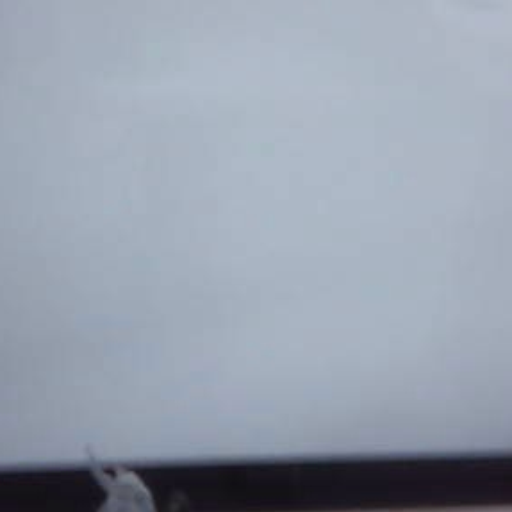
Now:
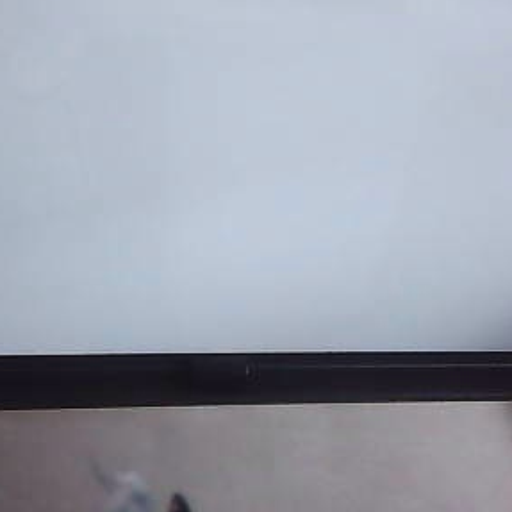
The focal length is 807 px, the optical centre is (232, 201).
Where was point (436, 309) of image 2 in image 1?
[491, 412]
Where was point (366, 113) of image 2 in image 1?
[412, 226]
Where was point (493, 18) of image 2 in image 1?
out of view
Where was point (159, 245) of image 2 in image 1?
[207, 356]
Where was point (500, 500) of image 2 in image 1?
out of view
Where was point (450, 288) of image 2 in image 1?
[505, 391]
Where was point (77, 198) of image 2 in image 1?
[126, 315]
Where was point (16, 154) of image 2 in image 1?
[67, 276]
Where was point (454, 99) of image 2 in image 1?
[501, 209]
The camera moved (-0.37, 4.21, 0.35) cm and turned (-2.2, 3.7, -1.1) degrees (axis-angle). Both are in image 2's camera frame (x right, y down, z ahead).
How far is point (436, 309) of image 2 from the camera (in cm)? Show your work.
Same point in image 1: (491, 412)
Lens distortion: small
Corrected for the turn = (491, 412) rotated by (2.2, -3.7, 1.1) degrees = (429, 380)
Parallax in y = 380 - 309 = 71 px
Pixels from centre = 380 - 201 = 179 px
Depth = (focal length · move down - pixels from centre · move ahead) / parallax = (807 · 4.21 - 179 · 0.35) / 71 = (3397.47 - 62.65) / 71 = 3334.82 / 71 = 47.0 cm
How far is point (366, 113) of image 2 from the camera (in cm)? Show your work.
Same point in image 1: (412, 226)
Lens distortion: small
Corrected for the turn = (412, 226) rotated by (2.2, -3.7, 1.1) degrees = (358, 198)
Parallax in y = 198 - 113 = 85 px
Pixels from centre = 198 - 201 = -3 px
Depth = (focal length · move down - pixels from centre · move ahead) / parallax = (807 · 4.21 - (-3) · 0.35) / 85 = (3397.47 - (-1.05)) / 85 = 3398.52 / 85 = 40.0 cm
